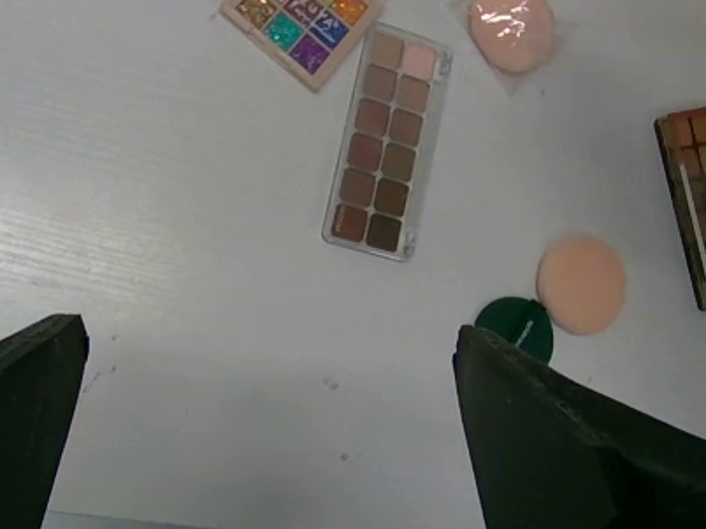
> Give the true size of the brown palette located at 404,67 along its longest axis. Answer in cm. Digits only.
13.1
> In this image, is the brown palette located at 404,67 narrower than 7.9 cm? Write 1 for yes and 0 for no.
1
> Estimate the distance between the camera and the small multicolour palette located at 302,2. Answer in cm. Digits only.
38.8
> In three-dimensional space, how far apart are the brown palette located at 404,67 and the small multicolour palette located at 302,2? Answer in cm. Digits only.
6.9
